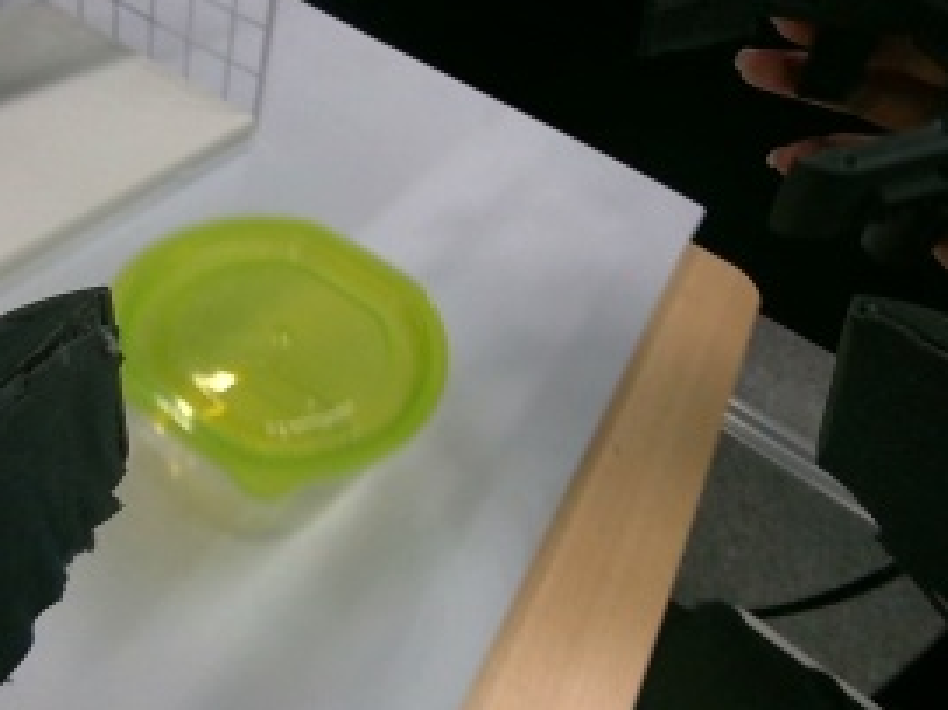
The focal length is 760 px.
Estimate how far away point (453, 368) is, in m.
0.33
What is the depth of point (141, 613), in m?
0.22
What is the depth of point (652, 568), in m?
0.31
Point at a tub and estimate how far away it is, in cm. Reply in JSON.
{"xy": [274, 341], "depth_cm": 23.7}
